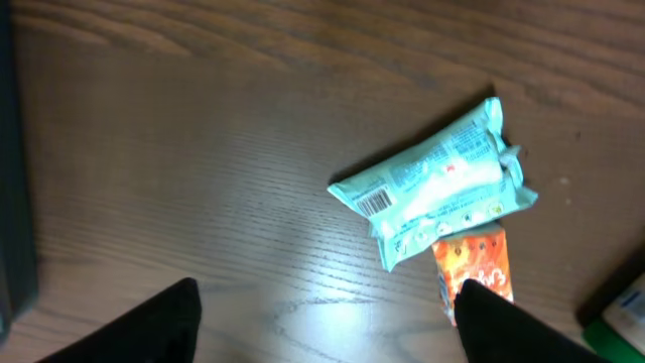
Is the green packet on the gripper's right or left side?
right

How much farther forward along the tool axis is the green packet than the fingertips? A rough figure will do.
133 mm

